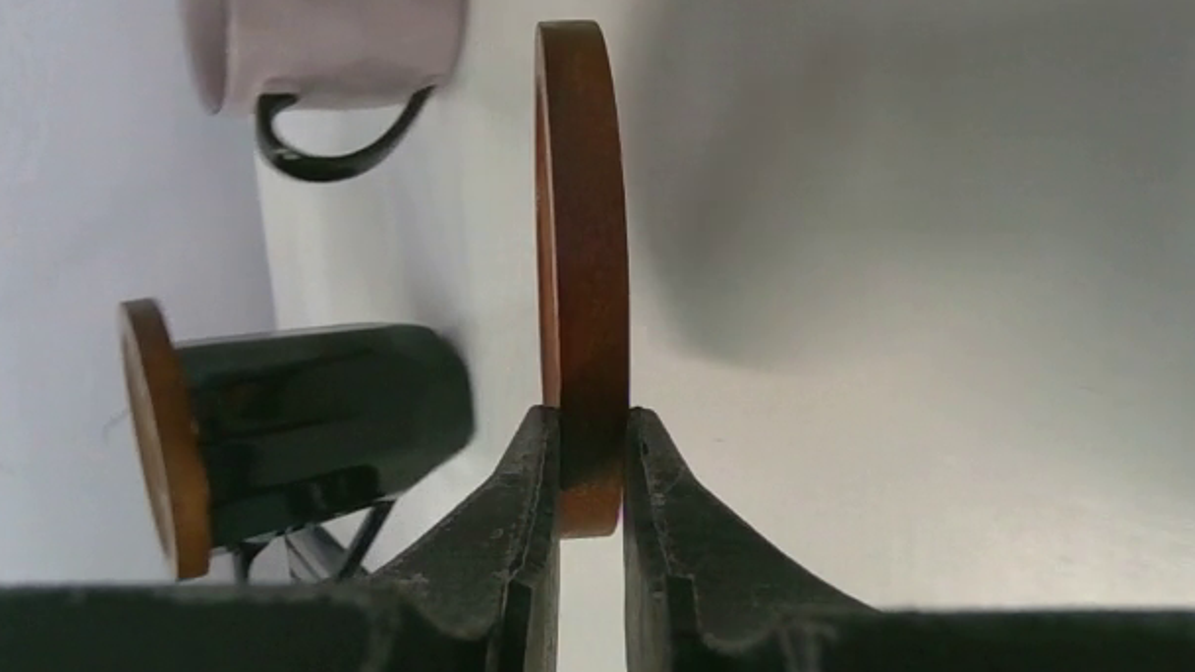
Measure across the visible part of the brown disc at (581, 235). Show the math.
True size ≈ 8.8 cm
Edges: (575, 21), (591, 536)
Size in the image = √((591 − 575)² + (536 − 21)²) = 515 px
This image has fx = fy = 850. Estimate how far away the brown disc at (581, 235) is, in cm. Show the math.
Depth = focal length × true size ÷ size in the image = 850 × 8.8 ÷ 515 = 14.5 cm
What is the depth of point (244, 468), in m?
0.30
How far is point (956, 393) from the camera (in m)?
0.17
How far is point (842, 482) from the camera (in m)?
0.20
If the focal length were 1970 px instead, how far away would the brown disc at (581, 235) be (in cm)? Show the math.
Depth = focal length × true size ÷ size in the image = 1970 × 8.8 ÷ 515 = 33.7 cm
